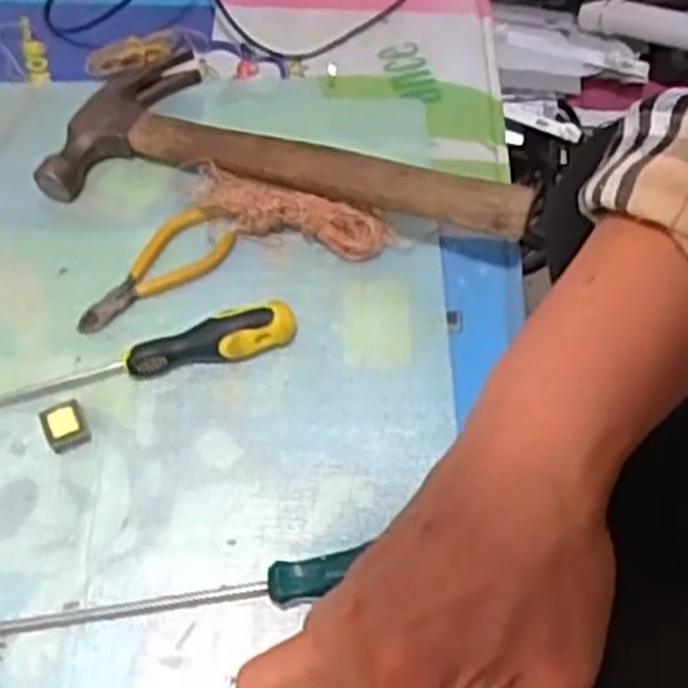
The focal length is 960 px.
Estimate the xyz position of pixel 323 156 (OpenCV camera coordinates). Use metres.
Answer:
(-0.012, -0.110, 0.554)

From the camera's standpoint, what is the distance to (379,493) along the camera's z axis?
515 mm

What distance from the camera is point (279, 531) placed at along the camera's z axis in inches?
20.07

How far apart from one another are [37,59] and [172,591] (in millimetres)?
366

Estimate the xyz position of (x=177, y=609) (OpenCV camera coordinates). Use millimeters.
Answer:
(-83, 131, 488)

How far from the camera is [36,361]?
0.544 metres

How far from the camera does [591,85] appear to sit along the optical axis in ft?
2.929

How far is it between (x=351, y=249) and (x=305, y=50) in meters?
0.181

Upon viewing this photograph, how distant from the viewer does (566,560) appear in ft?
0.995

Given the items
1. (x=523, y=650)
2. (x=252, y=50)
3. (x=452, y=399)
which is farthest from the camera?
(x=252, y=50)

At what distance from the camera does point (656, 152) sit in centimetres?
34.3

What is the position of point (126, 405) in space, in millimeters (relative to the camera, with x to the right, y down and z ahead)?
(-121, 34, 535)

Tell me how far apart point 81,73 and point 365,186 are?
22.6cm

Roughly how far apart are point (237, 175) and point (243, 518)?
0.200 metres

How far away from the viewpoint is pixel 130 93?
59.7 cm

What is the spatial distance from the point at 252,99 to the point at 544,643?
0.435 meters

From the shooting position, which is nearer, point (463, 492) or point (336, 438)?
point (463, 492)

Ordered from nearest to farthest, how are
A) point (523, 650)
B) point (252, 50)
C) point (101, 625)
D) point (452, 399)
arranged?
point (523, 650)
point (101, 625)
point (452, 399)
point (252, 50)

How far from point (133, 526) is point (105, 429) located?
0.057m

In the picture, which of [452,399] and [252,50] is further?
[252,50]

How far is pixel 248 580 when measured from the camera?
493mm

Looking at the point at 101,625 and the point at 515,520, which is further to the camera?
the point at 101,625

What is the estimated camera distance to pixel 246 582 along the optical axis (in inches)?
19.37
